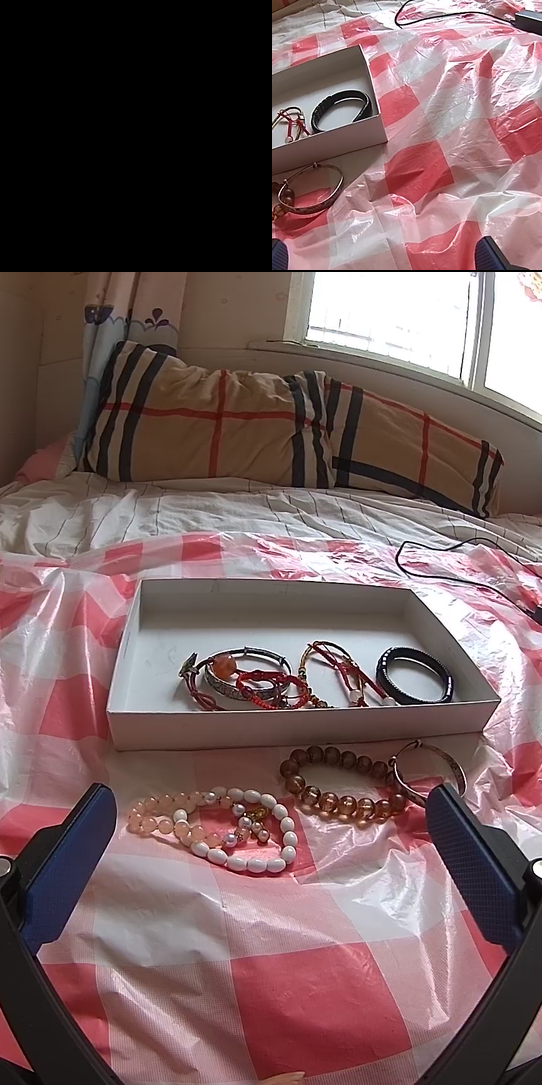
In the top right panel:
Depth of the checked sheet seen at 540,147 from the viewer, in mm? 231 mm.
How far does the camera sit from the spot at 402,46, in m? 0.418 m.
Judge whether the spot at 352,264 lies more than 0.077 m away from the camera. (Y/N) Y.
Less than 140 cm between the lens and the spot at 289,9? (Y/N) Y.
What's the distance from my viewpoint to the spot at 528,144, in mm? 237 mm.
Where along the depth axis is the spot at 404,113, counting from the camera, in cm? 30.1 cm.
